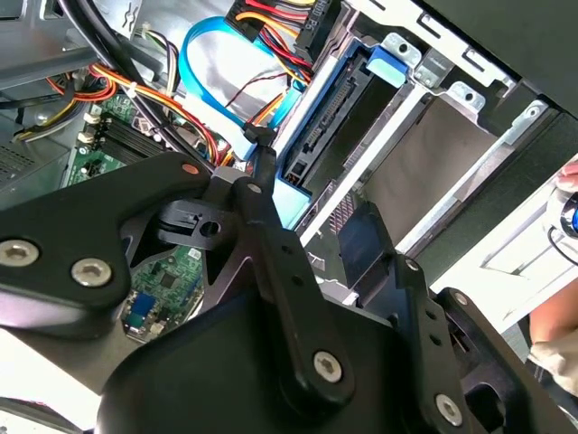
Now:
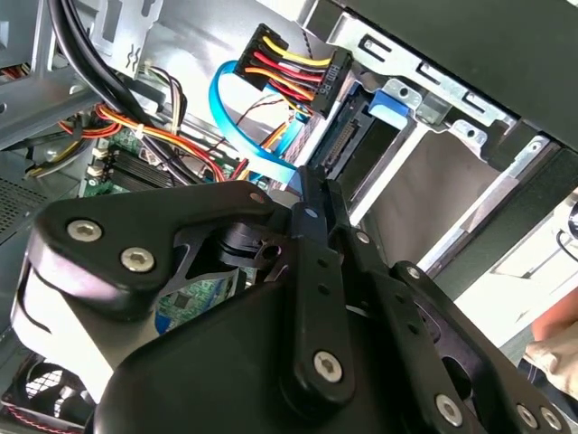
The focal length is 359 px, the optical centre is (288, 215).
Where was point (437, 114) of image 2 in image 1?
[436, 77]
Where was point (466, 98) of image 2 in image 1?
[466, 54]
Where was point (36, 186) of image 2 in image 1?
[24, 150]
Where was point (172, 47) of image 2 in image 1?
[172, 15]
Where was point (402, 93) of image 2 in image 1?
[401, 49]
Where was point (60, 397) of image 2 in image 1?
hidden
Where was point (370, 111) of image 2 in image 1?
[368, 67]
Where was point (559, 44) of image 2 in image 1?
out of view
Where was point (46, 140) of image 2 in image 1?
[37, 102]
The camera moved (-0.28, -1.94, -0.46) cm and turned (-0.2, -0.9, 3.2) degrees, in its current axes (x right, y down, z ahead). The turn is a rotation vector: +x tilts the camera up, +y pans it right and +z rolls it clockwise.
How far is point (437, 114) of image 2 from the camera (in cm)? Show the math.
Same point in image 1: (436, 77)
Lens distortion: small
With the camera's turn undone = (436, 77) rotated by (0.2, 0.9, -3.2) degrees = (435, 66)
Disparity in y = 66 - 114 = -48 px
Pixels from centre = 66 - 215 = -149 px
Depth = (focal length · move down - pixels from centre · move ahead) / disparity = (359 · (-1.94) - (-149) · (-0.46)) / (-48) = (-696.46 - 68.54) / (-48) = -765 / (-48) = 15.9 cm
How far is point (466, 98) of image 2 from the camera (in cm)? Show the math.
Same point in image 1: (466, 54)
Lens distortion: small
With the camera's turn undone = (466, 54) rotated by (0.2, 0.9, -3.2) degrees = (464, 41)
Disparity in y = 41 - 98 = -57 px
Pixels from centre = 41 - 215 = -174 px
Depth = (focal length · move down - pixels from centre · move ahead) / disparity = (359 · (-1.94) - (-174) · (-0.46)) / (-57) = (-696.46 - 80.04) / (-57) = -776.5 / (-57) = 13.6 cm
